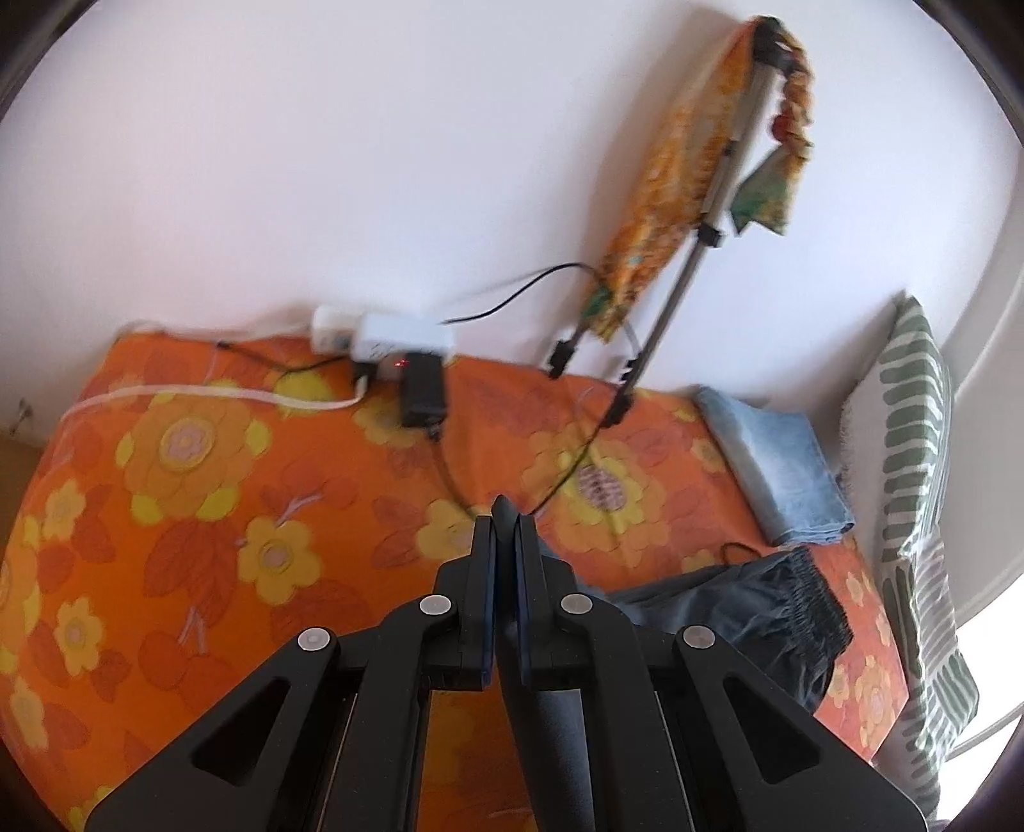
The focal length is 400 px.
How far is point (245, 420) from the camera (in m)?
0.303
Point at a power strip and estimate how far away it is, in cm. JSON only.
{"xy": [384, 333], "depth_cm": 33.2}
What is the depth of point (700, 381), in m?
0.545
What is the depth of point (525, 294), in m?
0.411
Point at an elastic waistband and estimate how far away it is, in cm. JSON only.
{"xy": [806, 595], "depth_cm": 28.6}
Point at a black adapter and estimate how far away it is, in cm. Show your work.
Pixel: (423, 384)
Edges: (423, 352), (423, 429)
Apparent span = 429 - 352 = 77 px
Physical span ≈ 6.9 cm
Distance = focal length × physical span / apparent span = 400 × 6.9 / 77 = 35.8 cm
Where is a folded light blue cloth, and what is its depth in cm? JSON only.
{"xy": [781, 461], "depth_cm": 48.3}
